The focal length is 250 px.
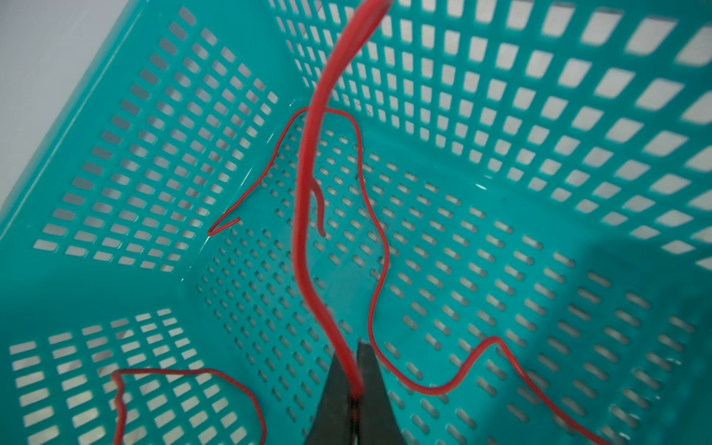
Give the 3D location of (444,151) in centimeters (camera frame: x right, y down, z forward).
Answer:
(5.6, -3.6, 15.0)

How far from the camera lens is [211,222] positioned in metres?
0.214

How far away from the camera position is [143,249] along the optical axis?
0.189m

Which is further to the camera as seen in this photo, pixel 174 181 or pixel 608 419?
pixel 174 181

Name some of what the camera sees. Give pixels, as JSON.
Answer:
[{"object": "hanging red cable", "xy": [304, 231]}]

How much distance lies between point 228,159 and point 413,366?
19.2cm

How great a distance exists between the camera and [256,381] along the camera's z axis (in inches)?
6.78

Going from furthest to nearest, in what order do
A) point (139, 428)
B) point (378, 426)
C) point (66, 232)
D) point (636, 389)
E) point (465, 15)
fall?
point (66, 232) > point (139, 428) > point (636, 389) > point (465, 15) > point (378, 426)

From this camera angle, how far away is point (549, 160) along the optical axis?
110mm

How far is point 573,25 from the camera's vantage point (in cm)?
7.1

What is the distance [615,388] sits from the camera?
0.110 metres

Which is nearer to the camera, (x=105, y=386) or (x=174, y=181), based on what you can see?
(x=105, y=386)

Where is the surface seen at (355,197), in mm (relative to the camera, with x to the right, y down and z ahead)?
(3, -11, 177)

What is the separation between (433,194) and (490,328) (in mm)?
76

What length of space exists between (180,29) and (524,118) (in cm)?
19.6

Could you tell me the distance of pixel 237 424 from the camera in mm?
153

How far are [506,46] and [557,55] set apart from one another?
1.6 cm

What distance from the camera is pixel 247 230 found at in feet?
0.678
